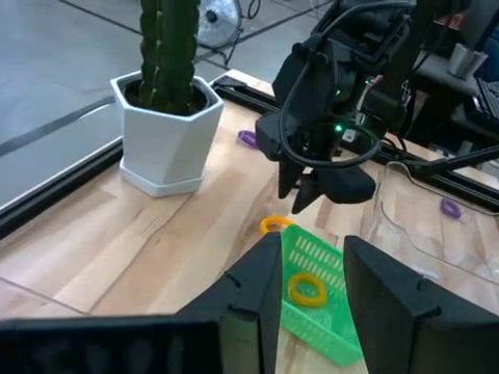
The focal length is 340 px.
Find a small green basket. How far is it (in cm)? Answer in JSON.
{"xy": [336, 338], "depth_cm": 34.9}
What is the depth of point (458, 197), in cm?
76.2
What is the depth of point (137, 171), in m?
0.494
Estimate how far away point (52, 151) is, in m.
1.963
